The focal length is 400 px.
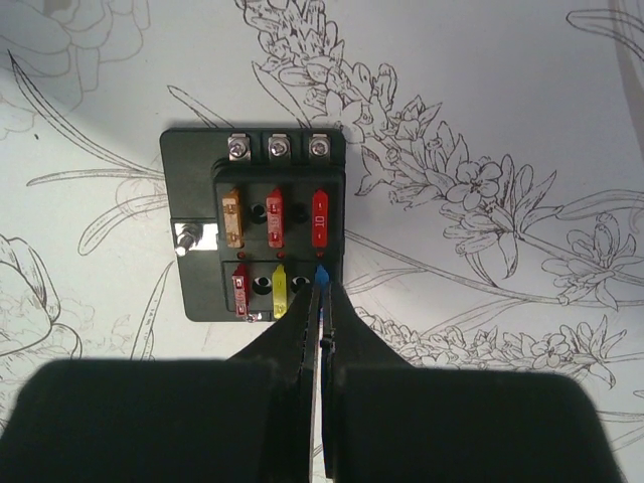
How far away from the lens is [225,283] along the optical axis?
0.162m

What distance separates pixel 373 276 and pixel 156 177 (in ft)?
0.332

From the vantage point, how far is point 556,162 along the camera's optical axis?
0.527 ft

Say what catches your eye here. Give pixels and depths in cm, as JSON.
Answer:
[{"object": "small blue fuse", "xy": [322, 274], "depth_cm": 15.4}, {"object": "fuse box", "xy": [191, 171], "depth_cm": 15.4}]

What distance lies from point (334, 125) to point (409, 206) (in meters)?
0.046

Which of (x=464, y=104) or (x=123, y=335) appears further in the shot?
(x=123, y=335)

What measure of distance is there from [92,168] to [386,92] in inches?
4.72

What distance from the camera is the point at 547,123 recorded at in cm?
15.4

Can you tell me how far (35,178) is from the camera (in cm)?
15.8

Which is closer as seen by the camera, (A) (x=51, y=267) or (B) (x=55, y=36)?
(B) (x=55, y=36)

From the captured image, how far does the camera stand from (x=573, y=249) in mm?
177

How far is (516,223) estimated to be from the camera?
6.73 inches

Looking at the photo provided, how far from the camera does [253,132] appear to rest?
0.490ft

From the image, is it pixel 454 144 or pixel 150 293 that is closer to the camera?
pixel 454 144

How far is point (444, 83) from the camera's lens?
5.81 inches

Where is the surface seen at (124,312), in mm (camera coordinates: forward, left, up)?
(184, 94, -32)

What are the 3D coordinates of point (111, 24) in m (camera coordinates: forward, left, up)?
(0.137, 0.075, 0.077)

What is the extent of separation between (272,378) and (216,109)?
13.2cm
